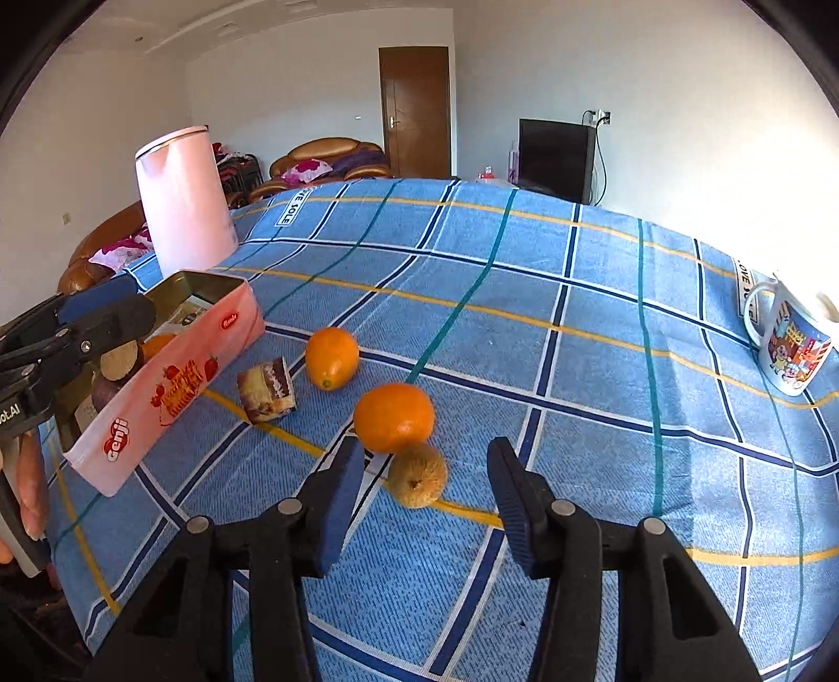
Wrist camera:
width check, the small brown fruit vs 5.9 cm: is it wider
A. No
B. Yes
A
